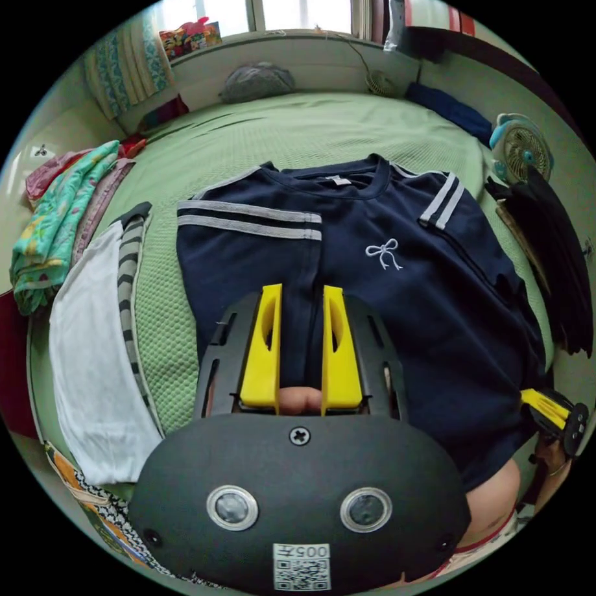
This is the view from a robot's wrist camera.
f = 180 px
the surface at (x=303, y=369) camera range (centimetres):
15.6
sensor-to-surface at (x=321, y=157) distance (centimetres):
28.5
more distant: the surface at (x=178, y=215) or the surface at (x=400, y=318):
surface at (x=178, y=215)
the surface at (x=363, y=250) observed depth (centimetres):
20.0
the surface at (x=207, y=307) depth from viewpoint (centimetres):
17.5
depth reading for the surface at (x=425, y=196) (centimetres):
22.6
